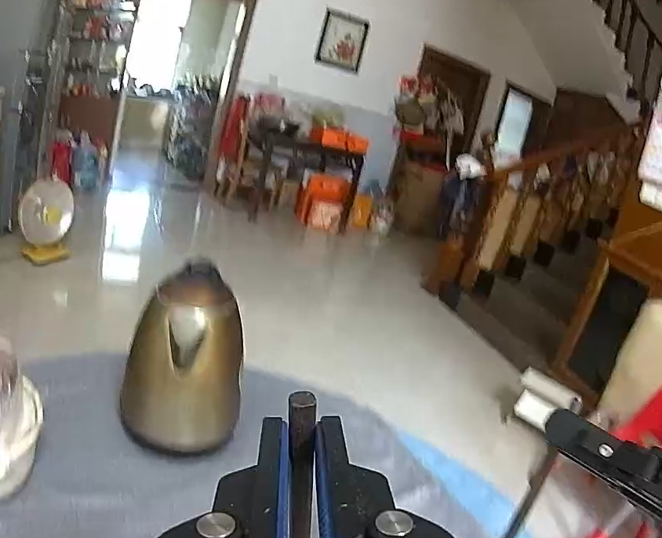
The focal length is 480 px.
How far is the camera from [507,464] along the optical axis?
1.70 m

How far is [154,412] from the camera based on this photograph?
1.802 feet

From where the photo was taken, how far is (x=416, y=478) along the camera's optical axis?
2.073ft

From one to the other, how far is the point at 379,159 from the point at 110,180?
2.75 m

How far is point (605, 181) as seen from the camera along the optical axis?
3328 mm

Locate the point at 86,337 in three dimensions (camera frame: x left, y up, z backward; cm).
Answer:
(97.4, -26.4, -173.1)

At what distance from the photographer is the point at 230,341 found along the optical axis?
574 millimetres

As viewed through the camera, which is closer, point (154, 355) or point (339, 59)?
point (154, 355)

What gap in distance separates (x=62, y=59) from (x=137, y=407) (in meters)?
3.85

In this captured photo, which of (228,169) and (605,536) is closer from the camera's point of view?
(605,536)

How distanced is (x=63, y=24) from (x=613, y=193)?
14.619 feet

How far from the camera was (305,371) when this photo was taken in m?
2.00

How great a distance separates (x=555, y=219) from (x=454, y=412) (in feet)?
6.69

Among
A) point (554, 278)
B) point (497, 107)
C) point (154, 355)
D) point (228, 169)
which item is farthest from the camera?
point (497, 107)

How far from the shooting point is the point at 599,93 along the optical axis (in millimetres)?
4646

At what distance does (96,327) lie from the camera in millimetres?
1821

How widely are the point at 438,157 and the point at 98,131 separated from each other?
355.4 centimetres

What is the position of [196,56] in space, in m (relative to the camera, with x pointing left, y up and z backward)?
(1.282, 2.131, -4.294)

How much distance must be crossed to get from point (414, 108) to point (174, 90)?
249.4 cm

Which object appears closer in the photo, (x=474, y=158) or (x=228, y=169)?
(x=474, y=158)

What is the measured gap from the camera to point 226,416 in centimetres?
58.1

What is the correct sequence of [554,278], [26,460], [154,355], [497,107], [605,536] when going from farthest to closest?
[497,107], [554,278], [605,536], [154,355], [26,460]

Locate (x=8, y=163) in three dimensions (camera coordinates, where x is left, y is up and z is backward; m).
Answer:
(1.835, 0.651, -2.270)
